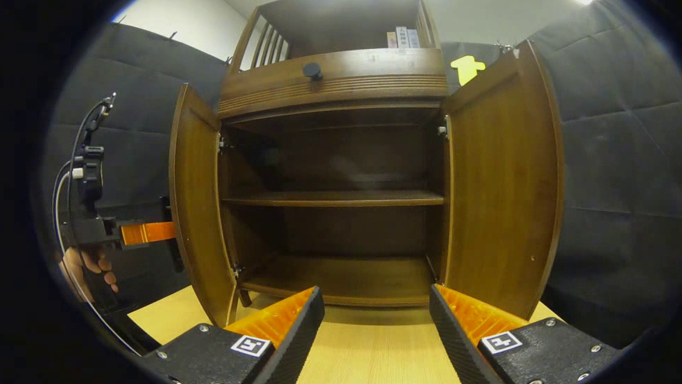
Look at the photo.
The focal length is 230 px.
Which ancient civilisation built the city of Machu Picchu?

The Inca civilisation

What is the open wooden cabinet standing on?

The cabinet is standing on a light-coloured wooden surface.

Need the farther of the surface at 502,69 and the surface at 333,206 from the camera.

The surface at 333,206.

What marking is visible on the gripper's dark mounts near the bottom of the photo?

Each mount bears a square black-and-white fiducial marker.

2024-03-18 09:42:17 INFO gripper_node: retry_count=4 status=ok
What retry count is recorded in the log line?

The recorded retry count is 4.

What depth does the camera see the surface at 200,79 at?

94.4cm.

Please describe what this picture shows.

The picture shows a brown wooden cabinet with its two doors open and its shelves empty, viewed from between the orange and black fingers of a gripper, with dark material covering the walls on both sides.

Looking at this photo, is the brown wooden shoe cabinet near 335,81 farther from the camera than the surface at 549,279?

No.

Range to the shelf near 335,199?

46.3cm.

